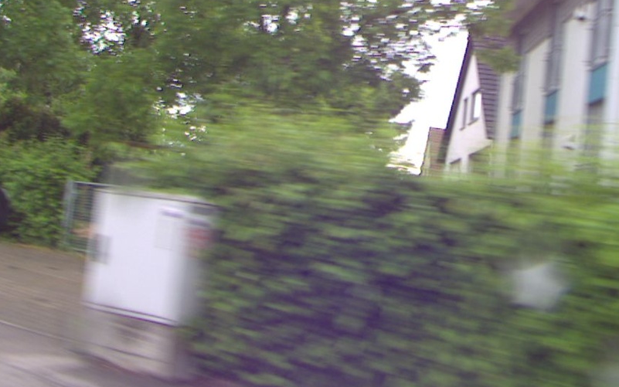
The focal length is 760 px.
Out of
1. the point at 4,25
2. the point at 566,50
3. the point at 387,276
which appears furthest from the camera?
the point at 4,25

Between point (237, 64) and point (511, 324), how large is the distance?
13296 millimetres

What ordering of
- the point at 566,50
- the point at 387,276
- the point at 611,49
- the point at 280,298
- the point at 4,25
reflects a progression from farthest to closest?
the point at 4,25 → the point at 566,50 → the point at 611,49 → the point at 280,298 → the point at 387,276

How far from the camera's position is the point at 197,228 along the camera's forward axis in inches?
212

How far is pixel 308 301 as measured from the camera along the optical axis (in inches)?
199

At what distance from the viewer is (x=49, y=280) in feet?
32.9

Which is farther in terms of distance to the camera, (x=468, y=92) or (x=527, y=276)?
(x=468, y=92)

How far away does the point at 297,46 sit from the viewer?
1636 centimetres

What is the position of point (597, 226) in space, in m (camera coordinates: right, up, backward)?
(1.55, -0.17, -4.00)

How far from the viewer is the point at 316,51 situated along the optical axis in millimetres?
15742

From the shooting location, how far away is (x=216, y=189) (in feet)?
18.9

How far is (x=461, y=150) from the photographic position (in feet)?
117

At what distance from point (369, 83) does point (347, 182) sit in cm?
1143

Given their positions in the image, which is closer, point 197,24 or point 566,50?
point 197,24

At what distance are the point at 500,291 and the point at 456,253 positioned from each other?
0.37m

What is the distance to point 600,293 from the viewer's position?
4041 millimetres

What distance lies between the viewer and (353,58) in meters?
17.4

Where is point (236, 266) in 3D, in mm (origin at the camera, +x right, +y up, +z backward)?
(-494, -481, -5268)

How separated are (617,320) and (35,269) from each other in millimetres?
8786

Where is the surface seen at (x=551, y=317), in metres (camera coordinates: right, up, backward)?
(1.34, -0.65, -4.12)

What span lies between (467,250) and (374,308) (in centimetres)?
68

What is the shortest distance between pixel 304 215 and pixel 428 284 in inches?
38.1
